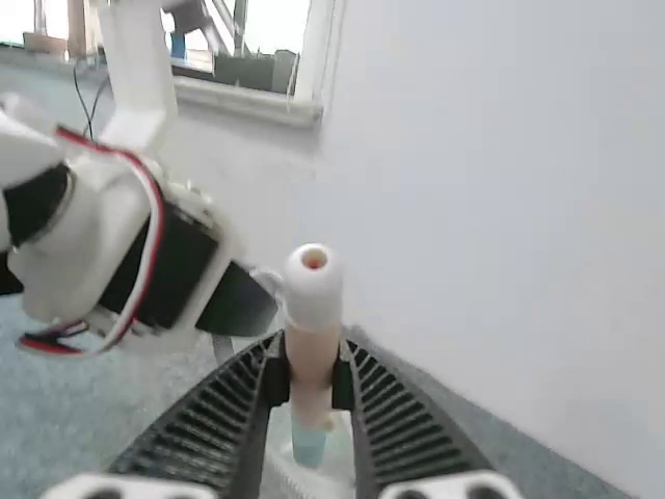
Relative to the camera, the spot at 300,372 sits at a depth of twelve centimetres.
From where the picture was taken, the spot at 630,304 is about forty centimetres away.
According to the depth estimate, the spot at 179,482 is eight centimetres from the camera.
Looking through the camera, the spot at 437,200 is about fifty centimetres away.
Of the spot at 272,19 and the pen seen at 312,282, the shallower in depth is the pen seen at 312,282.
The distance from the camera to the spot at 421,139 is fifty-one centimetres.
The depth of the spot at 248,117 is seventy centimetres.
